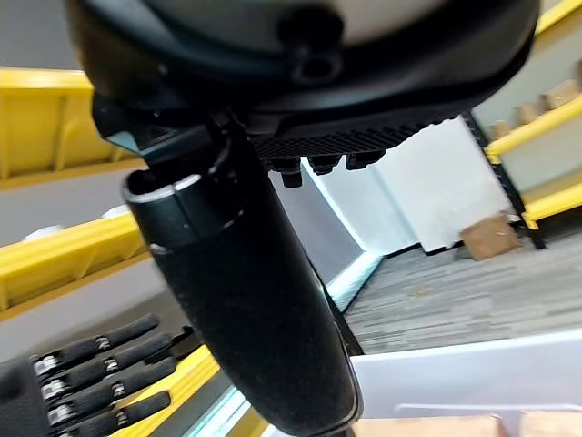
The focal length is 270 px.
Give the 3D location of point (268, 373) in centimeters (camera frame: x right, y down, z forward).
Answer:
(-0.6, 3.9, 7.3)

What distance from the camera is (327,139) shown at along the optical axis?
0.238ft

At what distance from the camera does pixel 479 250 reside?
59.81 inches

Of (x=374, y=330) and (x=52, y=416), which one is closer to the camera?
(x=52, y=416)

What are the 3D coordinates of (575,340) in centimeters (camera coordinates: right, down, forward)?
(29.3, 11.8, 27.9)

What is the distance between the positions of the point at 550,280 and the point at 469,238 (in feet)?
1.615

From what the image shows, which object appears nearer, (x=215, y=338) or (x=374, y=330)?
(x=215, y=338)

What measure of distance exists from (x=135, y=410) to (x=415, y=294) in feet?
5.337

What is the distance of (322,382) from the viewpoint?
80mm

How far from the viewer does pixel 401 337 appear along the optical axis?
129.5 cm

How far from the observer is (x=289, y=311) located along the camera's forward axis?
0.224ft

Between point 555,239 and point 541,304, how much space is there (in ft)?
1.634

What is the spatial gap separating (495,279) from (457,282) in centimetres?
18.3

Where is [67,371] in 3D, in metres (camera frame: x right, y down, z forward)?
(-0.191, 0.124, 0.233)

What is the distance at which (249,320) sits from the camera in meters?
0.066

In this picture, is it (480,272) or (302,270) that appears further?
(480,272)

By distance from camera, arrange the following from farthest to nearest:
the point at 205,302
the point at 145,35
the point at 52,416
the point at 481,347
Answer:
the point at 481,347 > the point at 52,416 > the point at 205,302 > the point at 145,35

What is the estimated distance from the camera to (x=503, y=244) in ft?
4.786

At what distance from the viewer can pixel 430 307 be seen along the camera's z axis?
1385 millimetres

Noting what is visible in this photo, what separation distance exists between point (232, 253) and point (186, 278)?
12 mm

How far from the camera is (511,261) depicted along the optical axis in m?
1.341

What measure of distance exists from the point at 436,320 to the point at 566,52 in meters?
1.452

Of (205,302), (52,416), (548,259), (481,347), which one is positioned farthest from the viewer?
(548,259)
